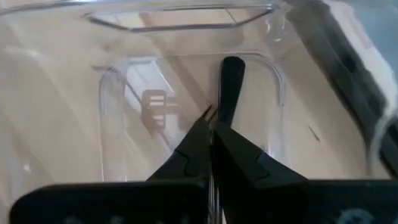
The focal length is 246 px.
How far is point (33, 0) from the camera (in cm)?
19.0
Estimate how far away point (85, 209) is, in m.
0.035
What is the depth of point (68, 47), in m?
0.191
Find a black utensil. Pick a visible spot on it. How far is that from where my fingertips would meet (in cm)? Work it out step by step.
Where the fingertips would meet: at (216, 129), depth ~ 10.9 cm
Black utensil: at (231, 91), depth ~ 18.5 cm
Ahead = object depth - fingertip depth = 18.5 - 10.9 = 7.6 cm
Right of the fingertips ~ 1.9 cm
Down from the fingertips ~ -1.5 cm
Distance = sqrt(ahead**2 + right**2 + down**2) = sqrt(7.6**2 + 1.9**2 + (-1.5)**2) = 8.0 cm
